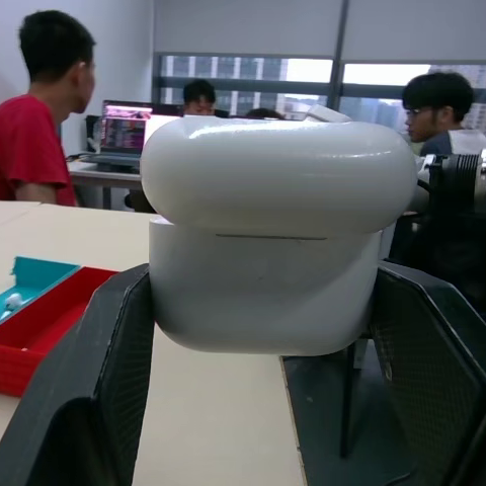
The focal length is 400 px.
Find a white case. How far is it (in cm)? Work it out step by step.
Location: (276, 244)
Edge pixels: (273, 353), (280, 121)
Size in the image = sqrt((280 - 273)**2 + (353 - 121)**2) = 232 px
Real size ~ 5.0 cm
Depth = focal length * real size / size in the image = 400 * 5.0 / 232 = 8.6 cm
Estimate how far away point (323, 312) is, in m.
0.087
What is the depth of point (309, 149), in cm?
7.2
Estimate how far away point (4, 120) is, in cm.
95.4
